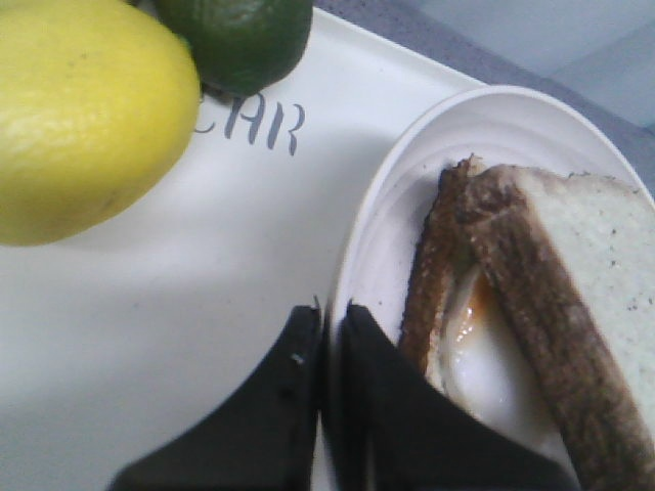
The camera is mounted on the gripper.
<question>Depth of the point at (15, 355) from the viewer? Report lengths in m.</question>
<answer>0.155 metres, roughly.</answer>
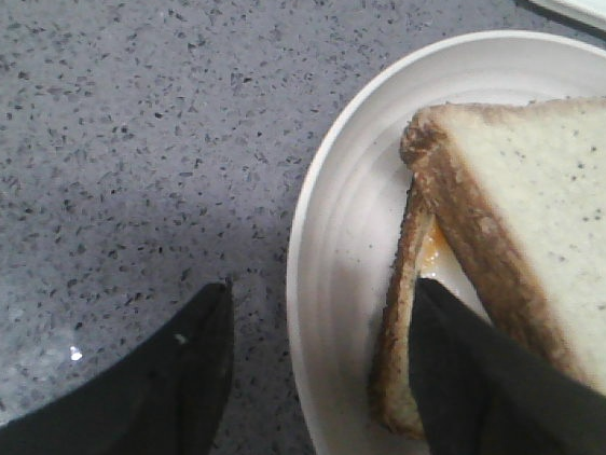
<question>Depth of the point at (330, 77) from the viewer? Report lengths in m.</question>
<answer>0.197 metres, roughly.</answer>
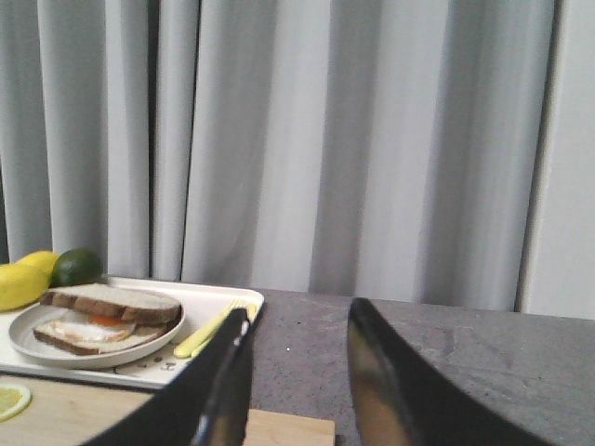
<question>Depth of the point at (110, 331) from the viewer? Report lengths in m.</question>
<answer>0.533 metres, roughly.</answer>
